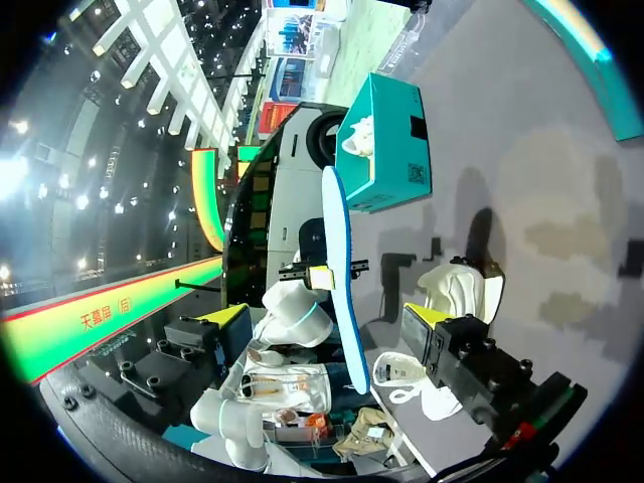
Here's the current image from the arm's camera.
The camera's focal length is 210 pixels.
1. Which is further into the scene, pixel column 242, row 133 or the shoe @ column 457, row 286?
pixel column 242, row 133
